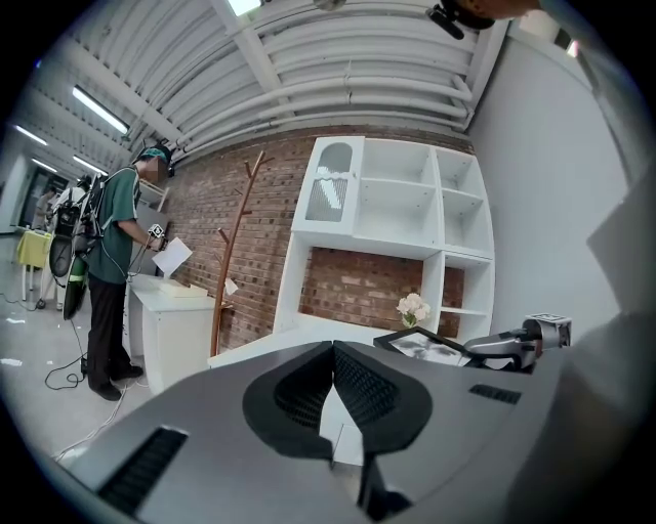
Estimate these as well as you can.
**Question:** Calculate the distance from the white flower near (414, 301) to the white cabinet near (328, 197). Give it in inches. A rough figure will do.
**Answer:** 25 in

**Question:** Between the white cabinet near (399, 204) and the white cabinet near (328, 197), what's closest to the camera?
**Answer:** The white cabinet near (328, 197)

